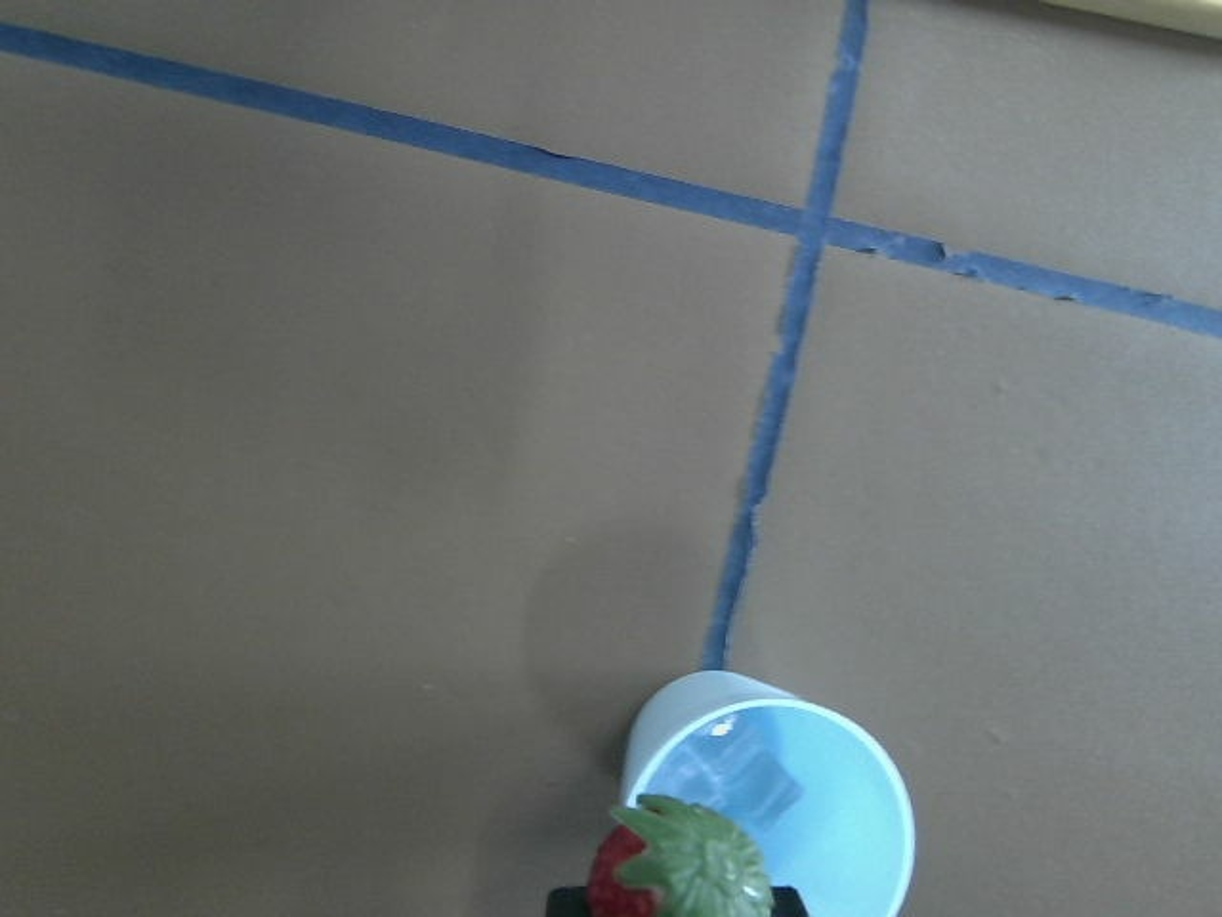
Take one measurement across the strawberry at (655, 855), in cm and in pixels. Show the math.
Physical span ~ 3.4 cm
Edge pixels: (594, 855), (762, 855)
Span in pixels = 762 - 594 = 168 px
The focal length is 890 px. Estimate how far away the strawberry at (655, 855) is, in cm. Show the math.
Depth = focal length * physical span / span in pixels = 890 * 3.4 / 168 = 18.0 cm
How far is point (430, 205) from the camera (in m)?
0.309
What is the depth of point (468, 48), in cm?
31.1
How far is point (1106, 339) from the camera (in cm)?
32.5
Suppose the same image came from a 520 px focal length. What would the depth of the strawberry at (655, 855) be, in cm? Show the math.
Depth = focal length * physical span / span in pixels = 520 * 3.4 / 168 = 10.5 cm
